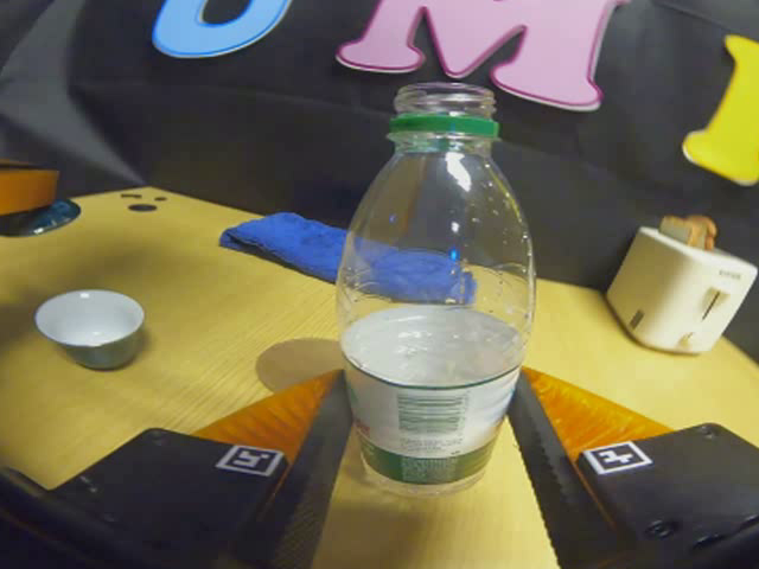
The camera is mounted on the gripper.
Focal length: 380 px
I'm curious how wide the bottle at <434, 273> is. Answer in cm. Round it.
6 centimeters.
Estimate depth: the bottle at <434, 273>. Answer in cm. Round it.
10 centimeters.
